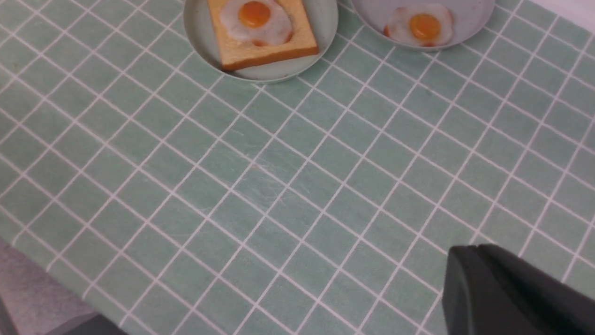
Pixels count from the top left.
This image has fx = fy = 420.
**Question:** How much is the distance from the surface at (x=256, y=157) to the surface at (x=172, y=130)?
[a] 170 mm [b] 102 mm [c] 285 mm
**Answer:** b

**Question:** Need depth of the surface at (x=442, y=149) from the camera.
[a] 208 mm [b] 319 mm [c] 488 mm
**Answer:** c

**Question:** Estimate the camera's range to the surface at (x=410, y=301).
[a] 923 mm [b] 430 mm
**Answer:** b

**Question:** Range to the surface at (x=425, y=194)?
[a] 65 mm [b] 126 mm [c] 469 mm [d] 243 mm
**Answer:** c

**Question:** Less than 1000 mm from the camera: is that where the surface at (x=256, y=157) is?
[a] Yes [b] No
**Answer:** a

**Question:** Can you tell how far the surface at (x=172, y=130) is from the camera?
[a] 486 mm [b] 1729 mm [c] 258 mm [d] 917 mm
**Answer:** a

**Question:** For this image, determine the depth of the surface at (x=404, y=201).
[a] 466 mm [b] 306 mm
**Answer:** a

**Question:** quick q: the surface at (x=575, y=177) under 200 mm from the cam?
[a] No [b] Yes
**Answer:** a

